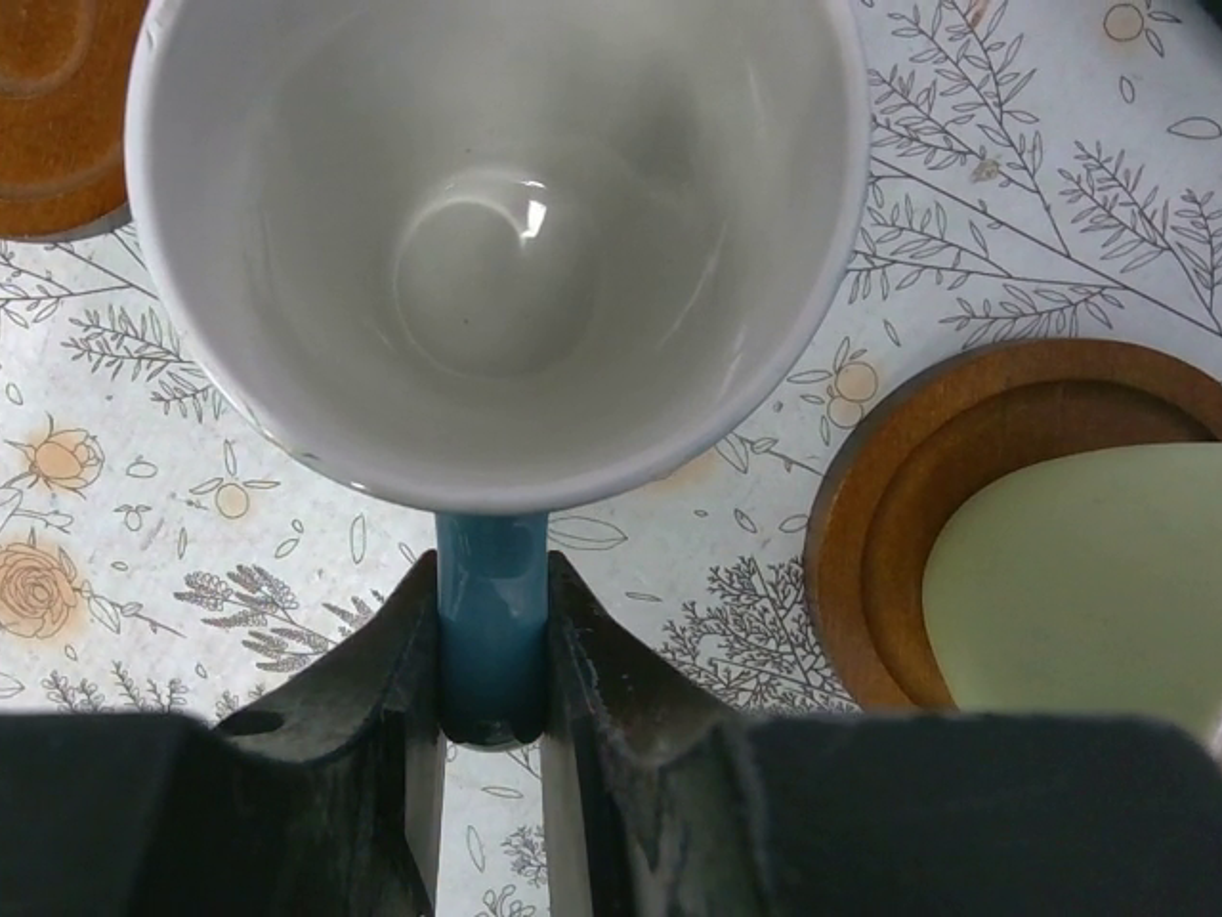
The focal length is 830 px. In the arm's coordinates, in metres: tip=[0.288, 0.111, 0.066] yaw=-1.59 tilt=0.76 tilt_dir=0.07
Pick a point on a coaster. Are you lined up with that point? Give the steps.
Coaster: pixel (1028, 402)
Spot straight below the gripper: (494, 569)
Offset right in the image: about 0.118 m
Offset up in the image: about 0.027 m
Image right, in the arm's axes = (cos(yaw), sin(yaw)) = (cos(-1.59), sin(-1.59)) = (-0.019, -1.000)
Image up, in the arm's axes = (-sin(yaw), cos(yaw)) = (1.000, -0.019)
Move = offset right * image right + offset up * image up = 0.118 * (-0.019, -1.000) + 0.027 * (1.000, -0.019) = (0.025, -0.119) m
Target = tip + move = (0.288, 0.111) + (0.025, -0.119) = (0.313, -0.008) m
Length of the move = sqrt(0.025^2 + (-0.119)^2) = 0.122 m
Lined up (within 0.02 m)? 0.122 >= 0.02, so no
